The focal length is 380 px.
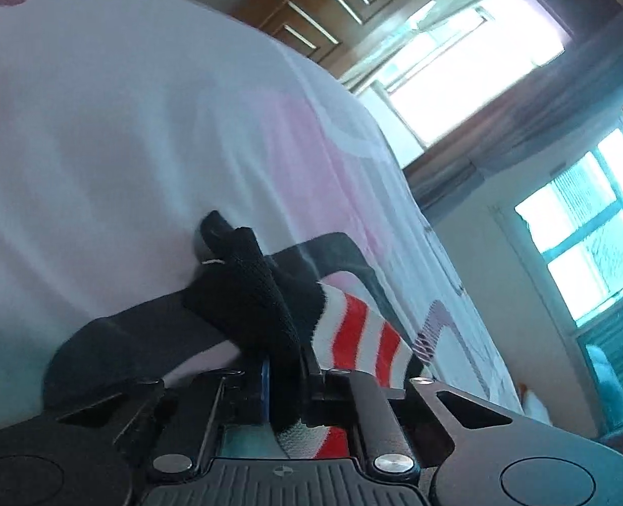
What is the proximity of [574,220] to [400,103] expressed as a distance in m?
2.106

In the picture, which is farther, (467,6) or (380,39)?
(467,6)

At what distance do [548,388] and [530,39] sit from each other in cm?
278.2

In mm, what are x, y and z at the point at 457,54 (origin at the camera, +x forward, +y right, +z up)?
(2956, 1375, 1839)

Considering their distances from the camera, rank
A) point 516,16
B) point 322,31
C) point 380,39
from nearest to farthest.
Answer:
point 322,31 < point 380,39 < point 516,16

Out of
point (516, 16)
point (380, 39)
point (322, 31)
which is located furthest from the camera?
point (516, 16)

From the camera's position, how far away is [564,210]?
1645mm

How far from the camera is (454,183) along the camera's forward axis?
5.370 ft

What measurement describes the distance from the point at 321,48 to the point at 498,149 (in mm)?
999

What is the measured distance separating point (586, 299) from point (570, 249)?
30.1 cm

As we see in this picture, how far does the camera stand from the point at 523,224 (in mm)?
1690

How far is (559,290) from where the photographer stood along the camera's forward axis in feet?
5.493

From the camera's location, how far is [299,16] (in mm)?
1425

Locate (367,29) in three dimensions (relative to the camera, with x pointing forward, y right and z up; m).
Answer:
(1.747, 0.316, 1.198)

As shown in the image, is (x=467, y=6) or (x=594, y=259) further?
(x=467, y=6)

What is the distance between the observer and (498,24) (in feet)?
8.785

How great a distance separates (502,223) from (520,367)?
0.792 m

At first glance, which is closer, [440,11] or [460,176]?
[460,176]

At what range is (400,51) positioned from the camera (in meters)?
3.076

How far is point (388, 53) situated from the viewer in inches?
119.98

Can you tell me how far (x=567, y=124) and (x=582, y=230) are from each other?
1.910 feet

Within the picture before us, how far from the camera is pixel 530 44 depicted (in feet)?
8.266

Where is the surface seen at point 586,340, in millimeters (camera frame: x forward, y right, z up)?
(1648, 1555, -467)
